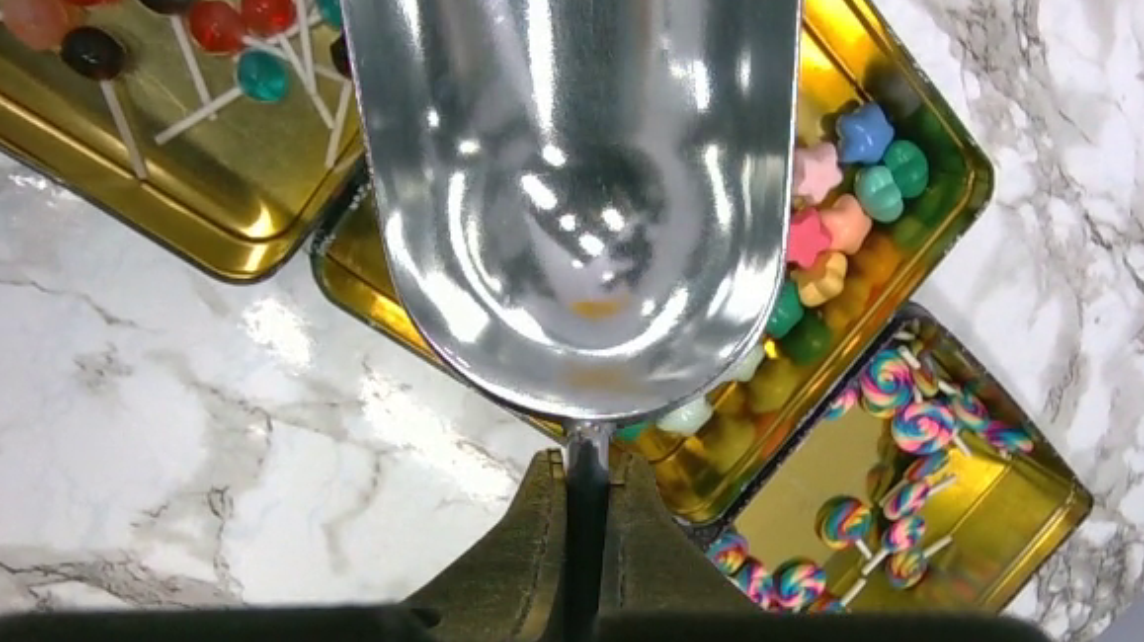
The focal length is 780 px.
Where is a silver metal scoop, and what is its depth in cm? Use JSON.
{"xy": [573, 58], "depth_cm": 10.4}
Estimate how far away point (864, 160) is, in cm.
29.7
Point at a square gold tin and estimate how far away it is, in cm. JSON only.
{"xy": [232, 196], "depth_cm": 23.8}
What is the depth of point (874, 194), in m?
0.296
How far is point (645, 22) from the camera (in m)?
0.102
